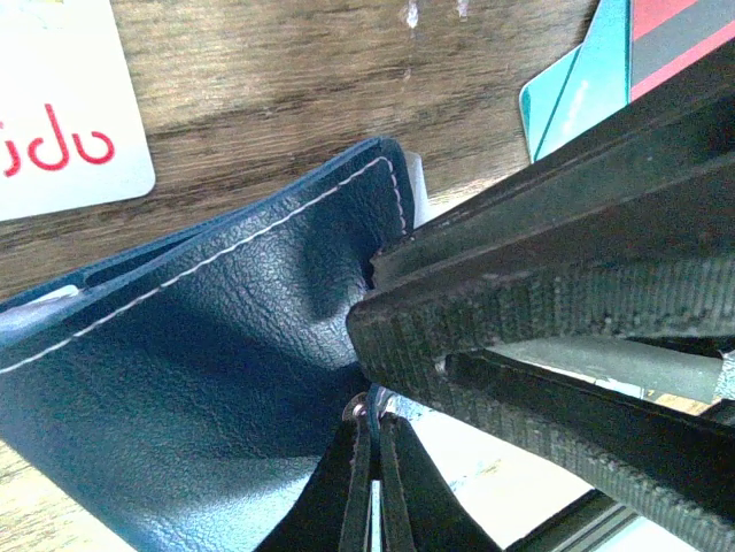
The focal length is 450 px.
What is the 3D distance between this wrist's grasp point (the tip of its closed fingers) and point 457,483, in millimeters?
94

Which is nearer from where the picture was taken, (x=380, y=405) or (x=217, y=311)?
(x=217, y=311)

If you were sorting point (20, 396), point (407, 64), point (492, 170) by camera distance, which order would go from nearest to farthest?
point (20, 396), point (407, 64), point (492, 170)

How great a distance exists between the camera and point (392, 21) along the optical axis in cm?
7.7

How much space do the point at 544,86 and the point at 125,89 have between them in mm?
83

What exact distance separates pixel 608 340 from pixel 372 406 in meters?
0.046

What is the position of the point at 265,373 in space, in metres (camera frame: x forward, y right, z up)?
(0.079, -0.019, -0.016)

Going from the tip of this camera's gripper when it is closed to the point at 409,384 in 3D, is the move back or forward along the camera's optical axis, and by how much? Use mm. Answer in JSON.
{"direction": "back", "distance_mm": 25}

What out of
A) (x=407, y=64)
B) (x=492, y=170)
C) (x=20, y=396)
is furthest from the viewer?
(x=492, y=170)

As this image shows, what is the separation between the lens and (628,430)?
64 mm

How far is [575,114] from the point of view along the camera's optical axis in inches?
4.21

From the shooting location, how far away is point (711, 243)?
1.47 inches

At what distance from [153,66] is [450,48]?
5.2 cm

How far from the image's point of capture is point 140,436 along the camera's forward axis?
0.071 metres

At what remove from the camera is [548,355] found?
3.20 inches

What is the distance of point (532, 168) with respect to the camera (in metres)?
0.069

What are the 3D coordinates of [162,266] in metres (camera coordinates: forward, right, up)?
(0.063, -0.030, 0.002)

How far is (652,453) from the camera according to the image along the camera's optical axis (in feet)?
0.201

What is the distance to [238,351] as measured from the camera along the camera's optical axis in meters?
0.074

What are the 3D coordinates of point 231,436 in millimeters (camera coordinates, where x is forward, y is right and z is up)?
(80, -25, -28)

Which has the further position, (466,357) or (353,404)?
(353,404)

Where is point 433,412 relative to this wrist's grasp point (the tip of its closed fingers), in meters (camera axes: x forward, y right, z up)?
(0.045, 0.018, -0.006)

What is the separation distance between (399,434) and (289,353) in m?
0.024

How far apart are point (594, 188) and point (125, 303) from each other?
0.222 ft

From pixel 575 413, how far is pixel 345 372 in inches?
1.66

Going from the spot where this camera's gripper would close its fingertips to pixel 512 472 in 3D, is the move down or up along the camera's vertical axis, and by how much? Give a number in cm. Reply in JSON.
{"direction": "down", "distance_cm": 4.8}

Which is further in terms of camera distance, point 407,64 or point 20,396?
point 407,64
